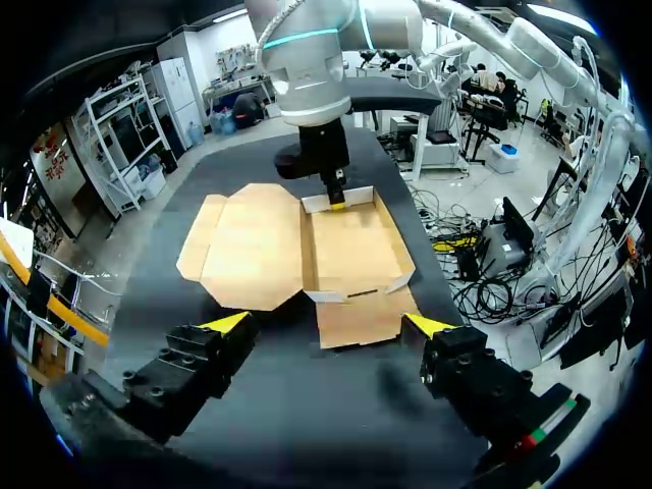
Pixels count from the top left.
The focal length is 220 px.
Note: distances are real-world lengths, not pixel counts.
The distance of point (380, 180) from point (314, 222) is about 19 centimetres.
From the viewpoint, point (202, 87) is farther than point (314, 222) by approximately 270 centimetres.
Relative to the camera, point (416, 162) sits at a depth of 161 centimetres.
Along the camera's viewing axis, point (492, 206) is 146 centimetres out.
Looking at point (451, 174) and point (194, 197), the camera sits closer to point (194, 197).
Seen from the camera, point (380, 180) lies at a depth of 48 centimetres.
